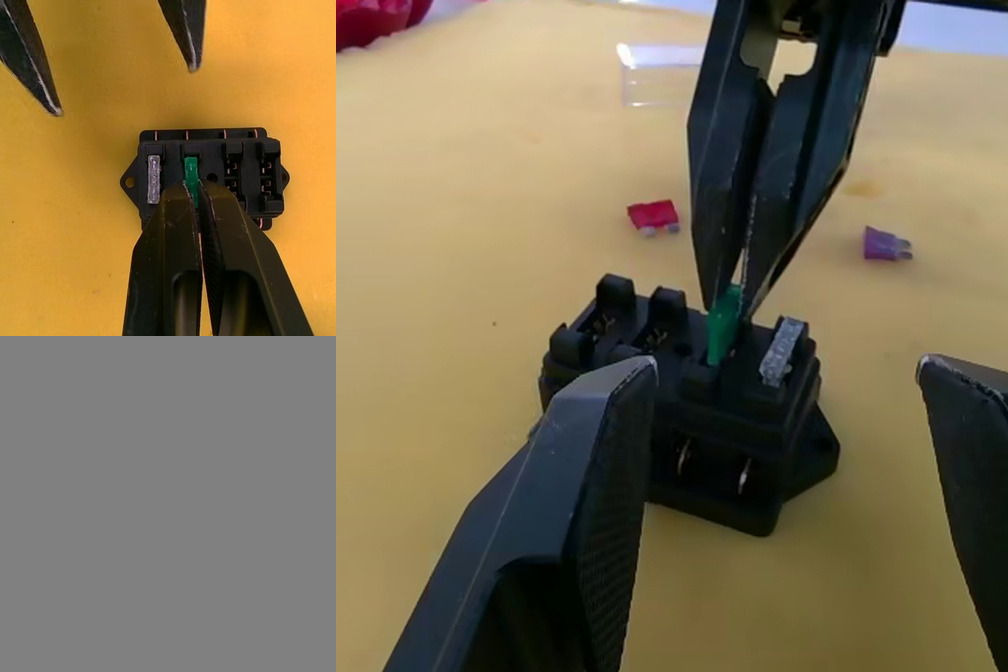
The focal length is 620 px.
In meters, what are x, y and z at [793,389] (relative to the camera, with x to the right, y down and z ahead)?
(0.028, 0.012, 0.140)

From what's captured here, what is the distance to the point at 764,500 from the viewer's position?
14.1cm

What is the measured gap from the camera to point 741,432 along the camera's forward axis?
0.449 ft

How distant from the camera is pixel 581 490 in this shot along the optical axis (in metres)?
0.063

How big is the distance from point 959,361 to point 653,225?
17.4 cm

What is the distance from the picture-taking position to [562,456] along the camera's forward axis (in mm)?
67

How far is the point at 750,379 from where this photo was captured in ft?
0.454

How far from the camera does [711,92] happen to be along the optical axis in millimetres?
131

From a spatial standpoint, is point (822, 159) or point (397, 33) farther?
point (397, 33)

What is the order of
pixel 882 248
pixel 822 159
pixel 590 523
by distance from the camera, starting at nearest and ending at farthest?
pixel 590 523, pixel 822 159, pixel 882 248

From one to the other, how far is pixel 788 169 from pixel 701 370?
48 mm

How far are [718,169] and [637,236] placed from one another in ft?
0.389

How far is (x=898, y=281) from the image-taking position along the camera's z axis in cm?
21.9

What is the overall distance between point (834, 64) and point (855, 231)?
0.134 metres

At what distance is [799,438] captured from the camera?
0.149 metres

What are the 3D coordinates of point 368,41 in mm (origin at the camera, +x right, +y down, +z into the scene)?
(-207, -202, 435)

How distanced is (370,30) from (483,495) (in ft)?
1.545

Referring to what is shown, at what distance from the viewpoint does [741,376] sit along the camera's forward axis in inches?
5.50

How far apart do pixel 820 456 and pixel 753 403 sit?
0.030m

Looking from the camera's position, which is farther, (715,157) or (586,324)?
(586,324)

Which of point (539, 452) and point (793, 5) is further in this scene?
point (793, 5)

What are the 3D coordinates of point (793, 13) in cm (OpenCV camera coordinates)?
(2.8, -7.5, 13.9)

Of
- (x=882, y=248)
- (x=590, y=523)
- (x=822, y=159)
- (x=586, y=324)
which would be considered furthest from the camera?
(x=882, y=248)
